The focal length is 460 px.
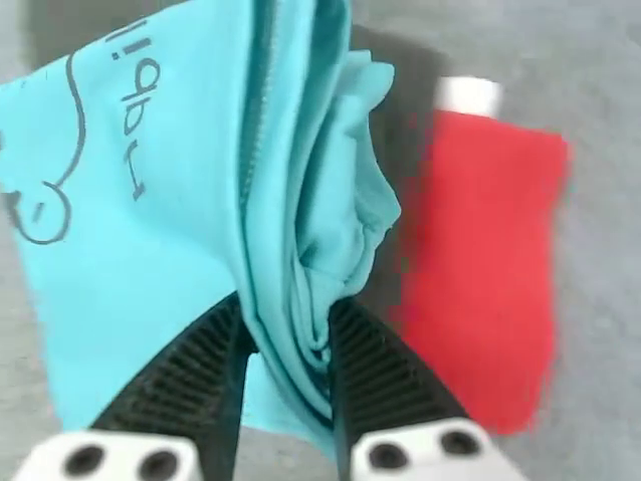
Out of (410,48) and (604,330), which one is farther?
(604,330)

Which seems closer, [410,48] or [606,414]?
[410,48]

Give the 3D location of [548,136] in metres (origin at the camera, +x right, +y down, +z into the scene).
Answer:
(0.114, -0.053, 0.231)

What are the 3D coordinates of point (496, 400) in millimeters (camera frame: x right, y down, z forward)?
(91, 82, 238)

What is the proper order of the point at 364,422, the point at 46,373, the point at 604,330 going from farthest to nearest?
the point at 604,330
the point at 46,373
the point at 364,422

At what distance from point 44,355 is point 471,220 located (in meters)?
0.224

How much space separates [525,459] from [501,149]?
182 mm

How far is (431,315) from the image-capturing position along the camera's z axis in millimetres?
240

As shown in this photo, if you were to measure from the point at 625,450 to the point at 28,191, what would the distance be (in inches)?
14.12

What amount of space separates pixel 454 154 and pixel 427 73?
4.4 centimetres

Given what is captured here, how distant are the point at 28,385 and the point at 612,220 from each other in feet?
1.065

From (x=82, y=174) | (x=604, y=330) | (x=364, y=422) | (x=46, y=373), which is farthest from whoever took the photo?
(x=604, y=330)

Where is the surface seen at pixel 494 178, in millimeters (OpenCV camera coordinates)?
(89, -32, 234)

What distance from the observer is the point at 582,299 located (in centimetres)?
26.4

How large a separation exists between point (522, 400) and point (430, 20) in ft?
0.659

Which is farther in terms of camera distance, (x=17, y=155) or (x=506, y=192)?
(x=506, y=192)

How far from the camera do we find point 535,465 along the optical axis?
274 mm

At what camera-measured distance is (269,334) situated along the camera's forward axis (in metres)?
0.121

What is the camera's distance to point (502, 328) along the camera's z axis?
0.237m

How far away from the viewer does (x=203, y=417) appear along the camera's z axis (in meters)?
0.085

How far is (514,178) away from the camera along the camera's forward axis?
0.769 ft

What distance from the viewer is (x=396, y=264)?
0.240 meters

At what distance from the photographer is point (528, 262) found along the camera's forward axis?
0.238m
